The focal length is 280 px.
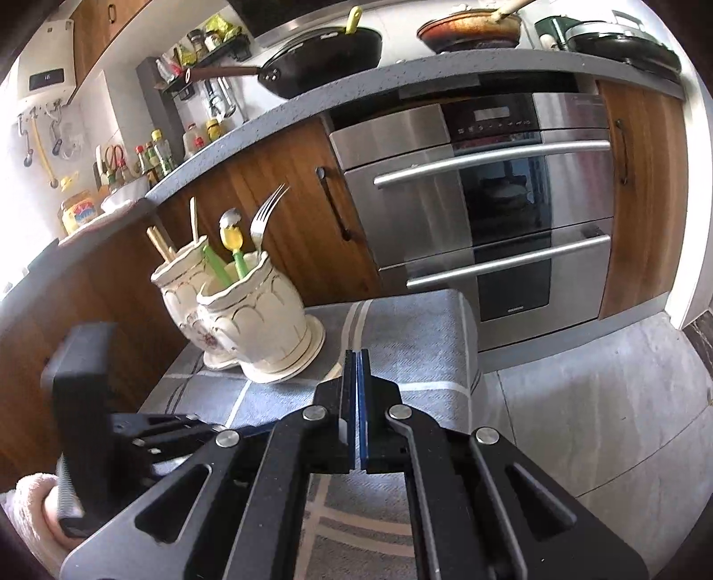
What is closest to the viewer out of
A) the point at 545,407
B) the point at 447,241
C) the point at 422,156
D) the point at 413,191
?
the point at 422,156

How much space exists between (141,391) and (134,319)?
0.509 ft

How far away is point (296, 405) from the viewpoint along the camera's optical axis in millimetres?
239

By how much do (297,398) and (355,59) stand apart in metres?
0.72

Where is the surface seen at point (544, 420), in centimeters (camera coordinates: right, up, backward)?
(50.0, -33.5, -53.0)

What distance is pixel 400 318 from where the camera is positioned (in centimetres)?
28.8

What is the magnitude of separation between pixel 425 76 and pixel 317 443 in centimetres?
47.9

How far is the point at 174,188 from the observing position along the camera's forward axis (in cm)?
47.5

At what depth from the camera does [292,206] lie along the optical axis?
510 mm

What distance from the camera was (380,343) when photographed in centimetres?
26.8

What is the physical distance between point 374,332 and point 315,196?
320 millimetres

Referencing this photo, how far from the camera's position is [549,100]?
0.31 metres

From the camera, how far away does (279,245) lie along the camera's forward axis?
0.56 metres

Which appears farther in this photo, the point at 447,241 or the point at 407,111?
the point at 447,241

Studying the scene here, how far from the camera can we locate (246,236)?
558 millimetres

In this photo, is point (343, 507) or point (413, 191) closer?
point (343, 507)

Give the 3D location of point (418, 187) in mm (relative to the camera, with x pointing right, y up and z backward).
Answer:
(117, 189, -460)
